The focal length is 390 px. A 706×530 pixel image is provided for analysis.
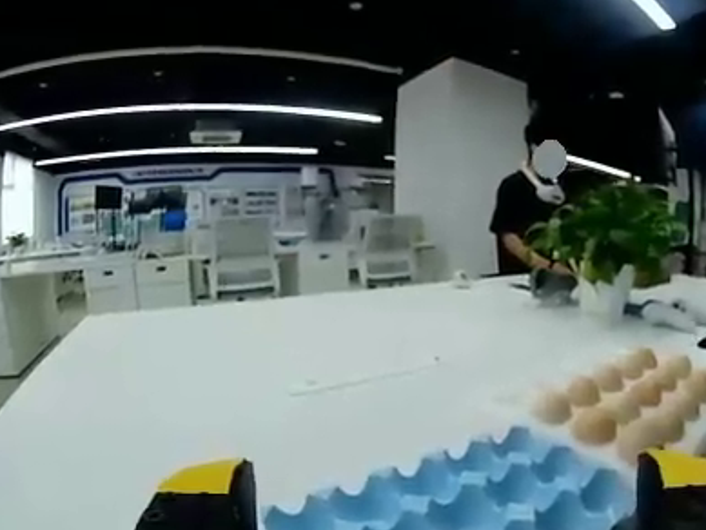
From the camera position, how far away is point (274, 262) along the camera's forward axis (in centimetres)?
264.9

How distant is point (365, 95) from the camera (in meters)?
4.79

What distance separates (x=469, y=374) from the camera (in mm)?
513

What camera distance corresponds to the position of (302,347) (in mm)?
665

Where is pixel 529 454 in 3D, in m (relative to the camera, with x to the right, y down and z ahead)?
(0.142, 0.162, 0.273)

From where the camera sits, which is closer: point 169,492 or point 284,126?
point 169,492

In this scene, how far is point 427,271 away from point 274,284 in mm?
1307

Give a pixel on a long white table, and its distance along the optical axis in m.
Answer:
[173,385], 0.500 m

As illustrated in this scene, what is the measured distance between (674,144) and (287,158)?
21.788 feet

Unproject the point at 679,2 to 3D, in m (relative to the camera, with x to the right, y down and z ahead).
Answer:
(2.046, -1.891, 1.433)

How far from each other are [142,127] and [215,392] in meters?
6.56

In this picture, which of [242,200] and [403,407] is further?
[242,200]

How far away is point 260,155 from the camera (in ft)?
23.23

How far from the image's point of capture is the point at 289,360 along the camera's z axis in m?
0.60

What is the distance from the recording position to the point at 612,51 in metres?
2.48

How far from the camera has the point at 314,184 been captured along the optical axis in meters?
7.39

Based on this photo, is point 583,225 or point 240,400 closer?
point 240,400

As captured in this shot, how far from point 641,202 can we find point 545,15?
2.54 m
